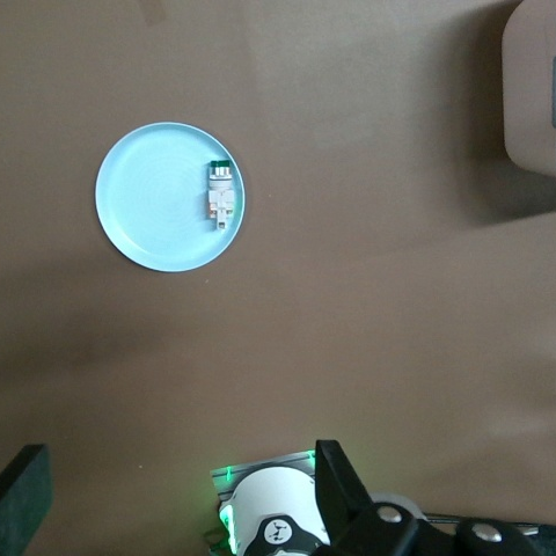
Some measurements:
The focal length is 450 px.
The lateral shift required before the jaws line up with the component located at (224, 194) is 2.2 cm to the right.
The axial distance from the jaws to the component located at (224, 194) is 38.6 cm.
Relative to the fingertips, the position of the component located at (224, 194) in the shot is higher.
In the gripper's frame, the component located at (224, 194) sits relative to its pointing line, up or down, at 13.5 cm up.
